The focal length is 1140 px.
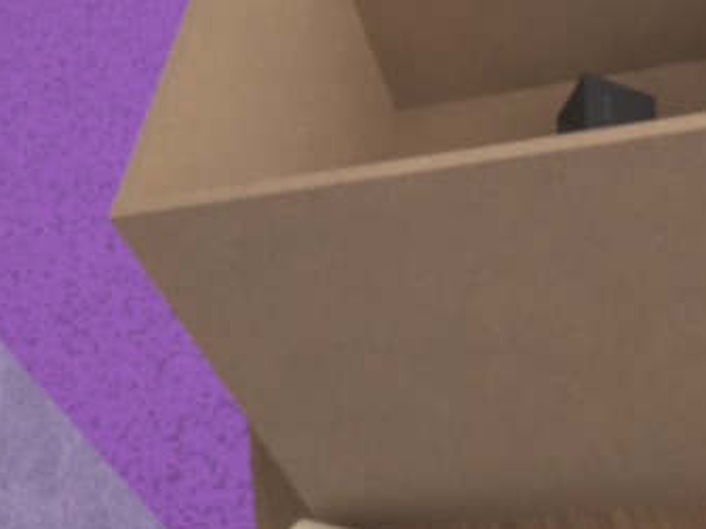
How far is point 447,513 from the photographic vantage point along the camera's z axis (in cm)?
52.1

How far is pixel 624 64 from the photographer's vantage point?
0.679m

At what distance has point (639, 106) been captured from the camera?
61.0 centimetres

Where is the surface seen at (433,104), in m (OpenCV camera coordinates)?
(0.052, -0.103, 0.723)

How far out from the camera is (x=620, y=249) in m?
0.375

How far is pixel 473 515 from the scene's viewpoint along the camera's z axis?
0.520 meters

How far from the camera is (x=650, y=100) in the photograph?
24.26 inches

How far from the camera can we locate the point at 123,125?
2.377m

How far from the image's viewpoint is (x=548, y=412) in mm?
452

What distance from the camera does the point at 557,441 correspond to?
1.533 ft
